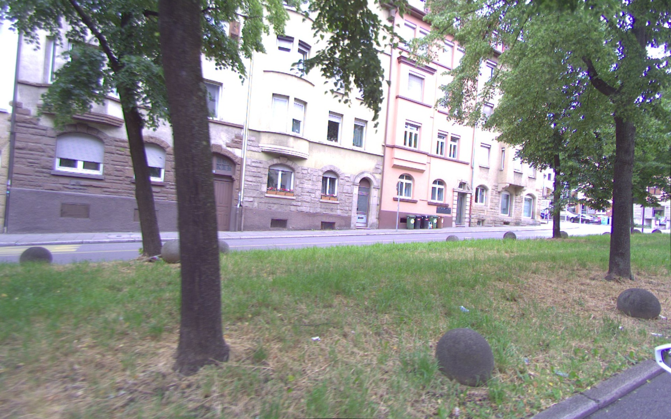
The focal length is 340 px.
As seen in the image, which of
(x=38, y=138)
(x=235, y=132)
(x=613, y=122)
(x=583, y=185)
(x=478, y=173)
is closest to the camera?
(x=613, y=122)

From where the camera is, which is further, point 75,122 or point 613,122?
point 75,122

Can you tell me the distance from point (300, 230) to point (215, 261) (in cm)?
1145

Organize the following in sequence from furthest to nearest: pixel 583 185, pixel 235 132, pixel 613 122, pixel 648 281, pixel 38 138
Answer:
pixel 235 132
pixel 38 138
pixel 583 185
pixel 613 122
pixel 648 281

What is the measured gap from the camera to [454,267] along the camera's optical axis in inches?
263

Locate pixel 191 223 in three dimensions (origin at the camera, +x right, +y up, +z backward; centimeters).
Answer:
(-114, -8, -267)

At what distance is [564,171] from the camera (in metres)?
13.4

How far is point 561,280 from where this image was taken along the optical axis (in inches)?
246

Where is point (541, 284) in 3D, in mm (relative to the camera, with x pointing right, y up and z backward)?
(3532, -1199, -5965)

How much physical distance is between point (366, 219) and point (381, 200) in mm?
1643

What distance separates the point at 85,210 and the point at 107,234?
2.53m

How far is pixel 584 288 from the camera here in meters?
5.82

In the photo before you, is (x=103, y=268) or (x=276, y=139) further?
(x=276, y=139)

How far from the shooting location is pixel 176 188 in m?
2.70

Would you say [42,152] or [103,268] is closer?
[103,268]

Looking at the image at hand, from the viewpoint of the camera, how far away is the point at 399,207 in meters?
23.4

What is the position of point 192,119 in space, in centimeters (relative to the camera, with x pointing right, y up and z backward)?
(-115, 70, -273)

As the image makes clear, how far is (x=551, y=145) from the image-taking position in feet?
44.8

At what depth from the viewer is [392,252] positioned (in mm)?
8067

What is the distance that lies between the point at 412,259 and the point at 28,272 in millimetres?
6226

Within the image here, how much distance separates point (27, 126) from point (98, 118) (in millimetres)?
2378

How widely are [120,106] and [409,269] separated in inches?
231

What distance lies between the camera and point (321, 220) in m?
20.2
